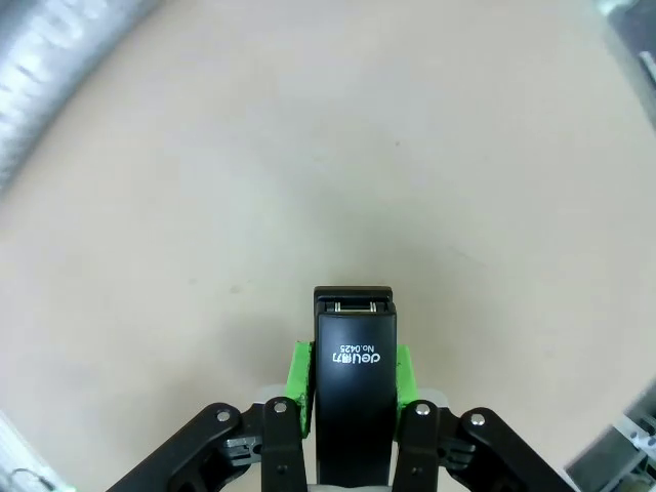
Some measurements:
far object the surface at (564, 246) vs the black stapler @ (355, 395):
surface at (564, 246)
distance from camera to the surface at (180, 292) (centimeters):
22
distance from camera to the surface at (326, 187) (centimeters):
21
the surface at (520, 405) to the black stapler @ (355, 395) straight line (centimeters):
19
